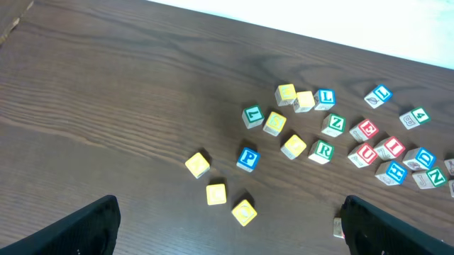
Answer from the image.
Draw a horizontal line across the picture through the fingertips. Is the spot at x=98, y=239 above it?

no

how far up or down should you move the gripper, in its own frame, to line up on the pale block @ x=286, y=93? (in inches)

down 2.4

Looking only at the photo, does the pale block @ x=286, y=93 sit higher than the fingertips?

yes

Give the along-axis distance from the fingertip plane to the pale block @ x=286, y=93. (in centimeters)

35.2

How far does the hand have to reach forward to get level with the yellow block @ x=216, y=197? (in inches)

8.3

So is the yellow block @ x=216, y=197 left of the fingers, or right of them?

left

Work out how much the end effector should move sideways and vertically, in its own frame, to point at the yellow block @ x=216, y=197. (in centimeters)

left 1.9, down 19.1

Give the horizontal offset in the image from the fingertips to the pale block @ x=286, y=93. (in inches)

right 4.3

